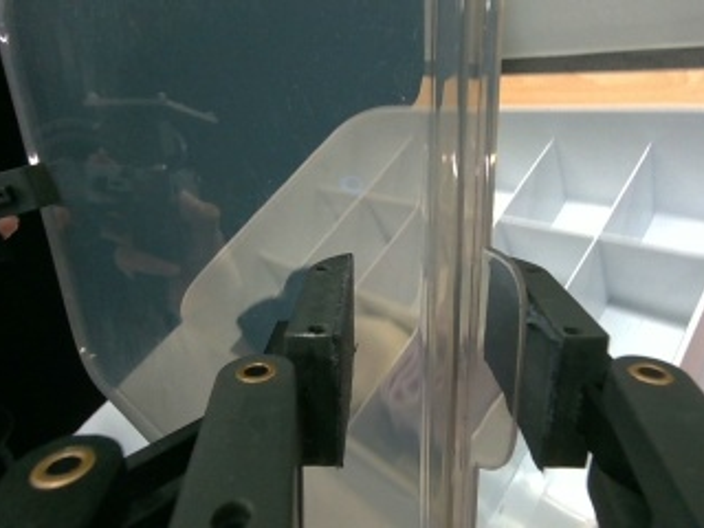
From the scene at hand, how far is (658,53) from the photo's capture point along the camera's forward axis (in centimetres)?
127.9

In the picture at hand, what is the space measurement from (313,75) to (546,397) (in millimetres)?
138

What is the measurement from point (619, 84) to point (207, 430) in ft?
1.615

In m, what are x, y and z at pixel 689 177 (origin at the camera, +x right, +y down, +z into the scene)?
(0.191, -0.049, 0.257)

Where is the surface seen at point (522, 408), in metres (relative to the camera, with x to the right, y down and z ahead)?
(0.030, 0.025, 0.082)

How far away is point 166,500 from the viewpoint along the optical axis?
64 millimetres

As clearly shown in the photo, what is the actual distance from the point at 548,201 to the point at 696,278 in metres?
0.120

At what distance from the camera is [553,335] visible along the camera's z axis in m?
0.073

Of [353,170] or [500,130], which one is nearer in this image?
[353,170]

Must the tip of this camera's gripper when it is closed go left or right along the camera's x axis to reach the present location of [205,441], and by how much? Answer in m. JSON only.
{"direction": "left", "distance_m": 0.033}

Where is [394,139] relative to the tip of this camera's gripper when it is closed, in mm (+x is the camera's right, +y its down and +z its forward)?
(-3, -44, 34)

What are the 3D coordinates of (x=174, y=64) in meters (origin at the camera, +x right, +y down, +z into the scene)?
(-0.076, -0.086, 0.209)

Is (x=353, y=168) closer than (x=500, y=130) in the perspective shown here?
Yes

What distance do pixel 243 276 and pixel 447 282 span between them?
123 mm

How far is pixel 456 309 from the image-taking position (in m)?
0.095

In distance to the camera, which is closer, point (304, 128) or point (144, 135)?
point (304, 128)

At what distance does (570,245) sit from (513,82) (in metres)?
0.332

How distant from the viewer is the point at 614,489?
0.062 metres

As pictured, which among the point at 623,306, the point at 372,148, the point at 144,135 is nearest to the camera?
the point at 372,148

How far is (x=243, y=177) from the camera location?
0.193 m

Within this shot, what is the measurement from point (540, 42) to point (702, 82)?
4.198 feet

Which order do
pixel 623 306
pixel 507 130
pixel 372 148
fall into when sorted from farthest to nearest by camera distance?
1. pixel 507 130
2. pixel 623 306
3. pixel 372 148

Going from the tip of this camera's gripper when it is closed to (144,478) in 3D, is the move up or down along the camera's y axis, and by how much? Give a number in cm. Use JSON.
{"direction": "down", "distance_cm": 2.2}

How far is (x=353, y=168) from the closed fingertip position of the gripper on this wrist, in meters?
0.064

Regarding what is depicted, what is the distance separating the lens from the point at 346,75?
0.162m

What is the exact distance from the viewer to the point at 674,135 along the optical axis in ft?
0.820

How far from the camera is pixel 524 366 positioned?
0.082 meters
